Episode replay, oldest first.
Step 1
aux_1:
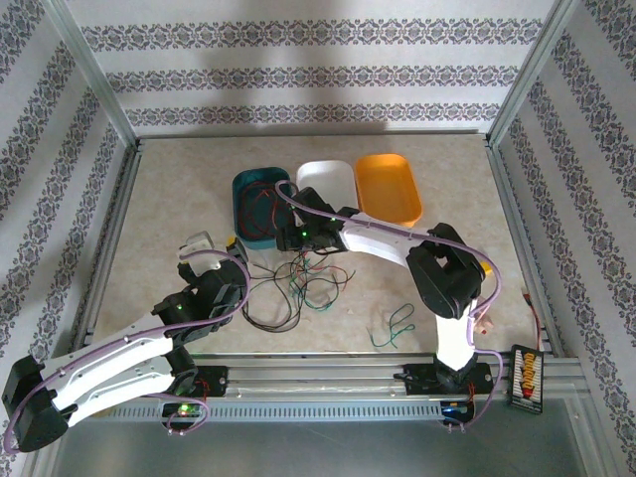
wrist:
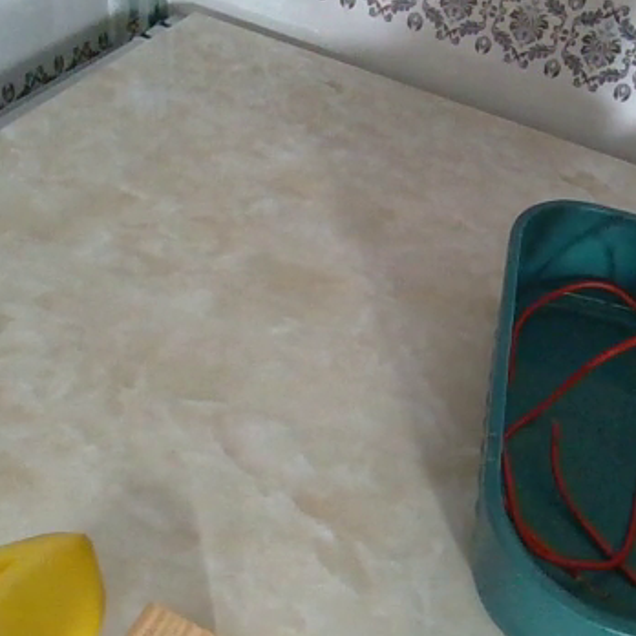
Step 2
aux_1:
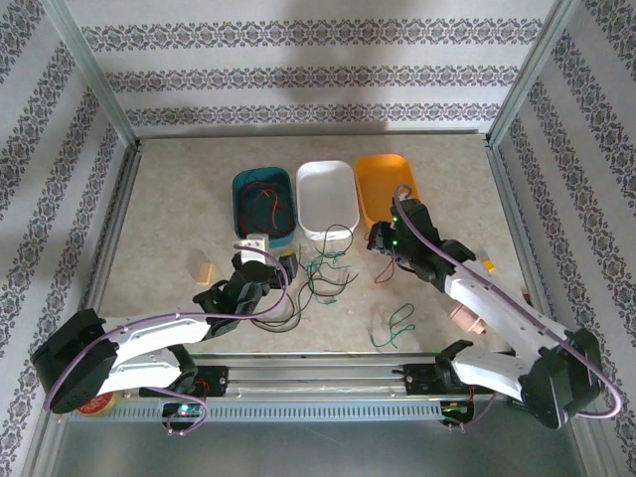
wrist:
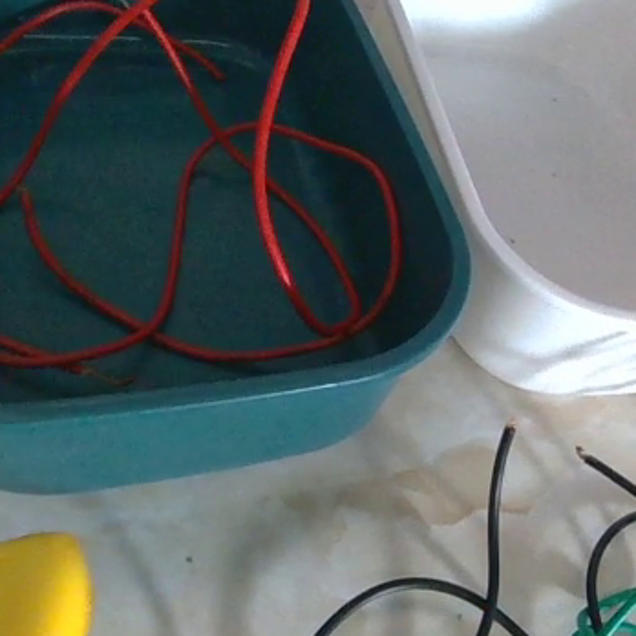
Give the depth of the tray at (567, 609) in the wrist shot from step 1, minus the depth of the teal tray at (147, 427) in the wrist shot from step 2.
6.2 cm
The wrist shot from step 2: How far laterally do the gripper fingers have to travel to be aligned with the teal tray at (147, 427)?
left by 6.1 cm
